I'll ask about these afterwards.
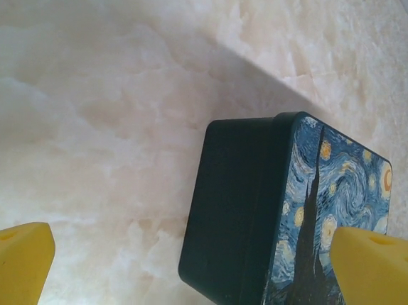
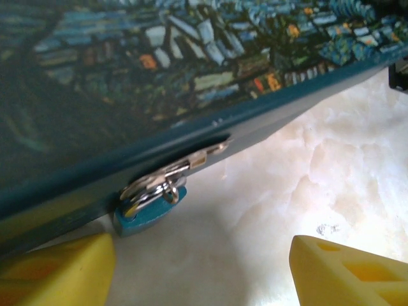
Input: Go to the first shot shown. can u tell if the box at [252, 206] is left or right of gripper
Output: Right.
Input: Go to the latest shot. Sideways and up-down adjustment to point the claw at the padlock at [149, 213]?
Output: Left: 1.8 cm / up: 1.6 cm.
